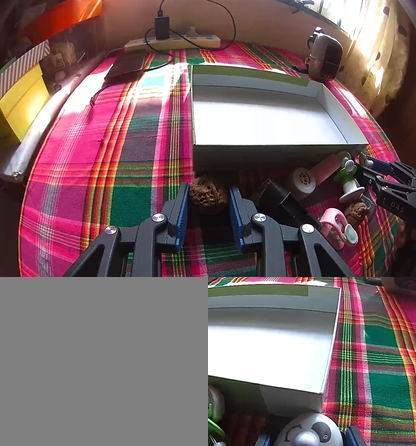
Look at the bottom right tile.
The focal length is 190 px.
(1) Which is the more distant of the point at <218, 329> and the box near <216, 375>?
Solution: the point at <218, 329>
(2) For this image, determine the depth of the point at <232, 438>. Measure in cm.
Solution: approximately 12.0 centimetres
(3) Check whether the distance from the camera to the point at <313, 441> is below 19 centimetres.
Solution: yes
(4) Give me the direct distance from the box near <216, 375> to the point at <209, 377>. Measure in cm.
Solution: approximately 0.8 centimetres
